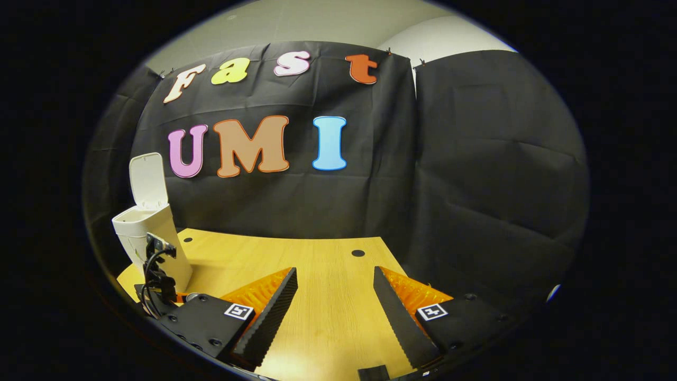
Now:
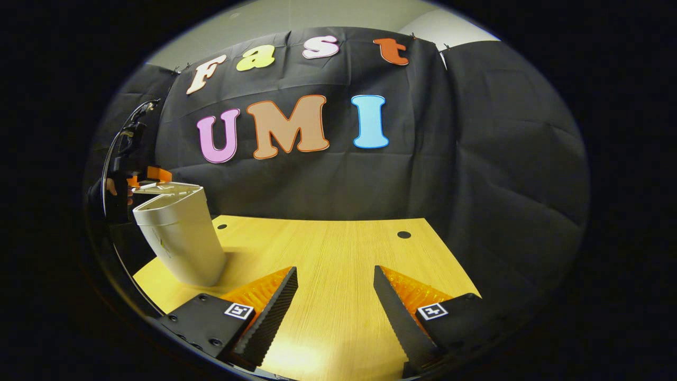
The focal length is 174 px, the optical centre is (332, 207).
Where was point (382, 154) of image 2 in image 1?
[339, 176]
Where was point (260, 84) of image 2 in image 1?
[229, 100]
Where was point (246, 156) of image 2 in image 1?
[211, 173]
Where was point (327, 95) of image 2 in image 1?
[290, 116]
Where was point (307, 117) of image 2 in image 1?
[269, 137]
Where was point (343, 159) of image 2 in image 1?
[302, 180]
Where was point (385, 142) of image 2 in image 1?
[343, 164]
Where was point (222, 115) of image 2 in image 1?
[191, 130]
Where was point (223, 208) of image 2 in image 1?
[188, 221]
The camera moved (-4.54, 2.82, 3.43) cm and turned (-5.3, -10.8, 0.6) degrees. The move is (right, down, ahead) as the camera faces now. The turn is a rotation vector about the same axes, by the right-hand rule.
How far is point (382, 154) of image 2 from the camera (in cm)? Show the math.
In image 1: (339, 176)
Lens distortion: too large to triangulate
Depth: about 71.9 cm
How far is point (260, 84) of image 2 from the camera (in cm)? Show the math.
In image 1: (229, 100)
Lens distortion: too large to triangulate
Depth: about 60.2 cm
